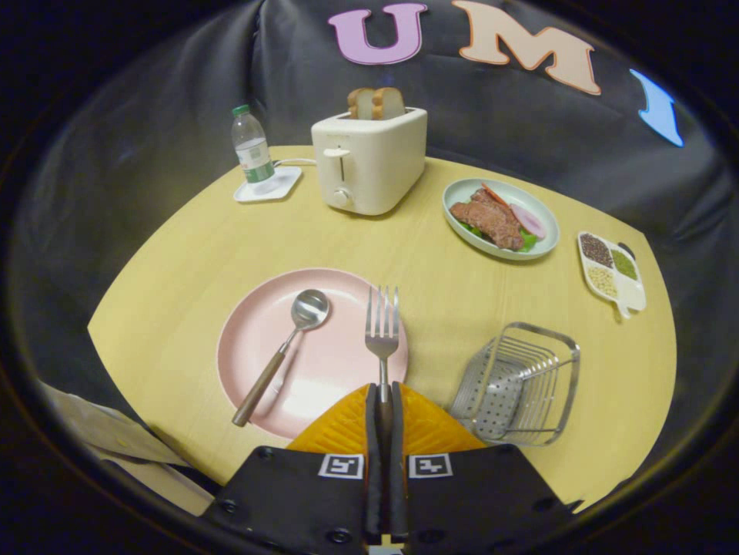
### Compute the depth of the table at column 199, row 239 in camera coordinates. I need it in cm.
Depth: 41.1 centimeters.

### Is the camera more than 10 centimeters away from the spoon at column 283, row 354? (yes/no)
Yes.

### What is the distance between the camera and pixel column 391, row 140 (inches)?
Maybe 11.5 inches.

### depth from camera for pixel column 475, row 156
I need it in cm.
57.2 centimeters, roughly.

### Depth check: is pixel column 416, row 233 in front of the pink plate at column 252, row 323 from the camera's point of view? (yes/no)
No.

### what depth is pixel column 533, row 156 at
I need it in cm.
Its depth is about 47.2 centimeters.

